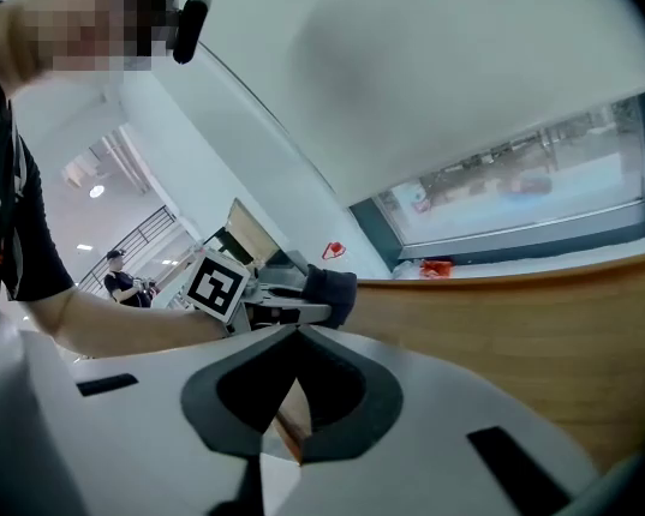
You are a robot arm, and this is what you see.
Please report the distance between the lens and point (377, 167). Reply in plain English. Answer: Relative to the camera, point (377, 167) sits at a depth of 0.409 m.
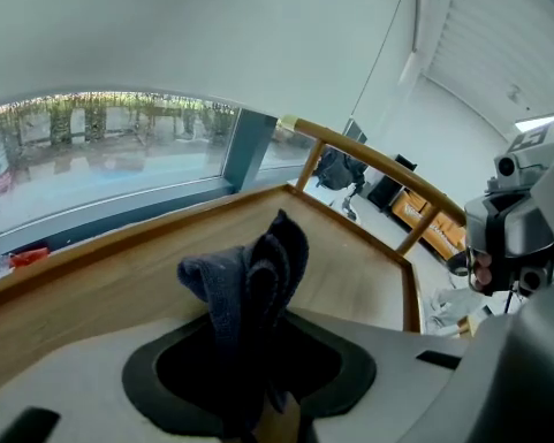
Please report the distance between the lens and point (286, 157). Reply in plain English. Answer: Relative to the camera, point (286, 157) sits at a depth of 1.195 m.
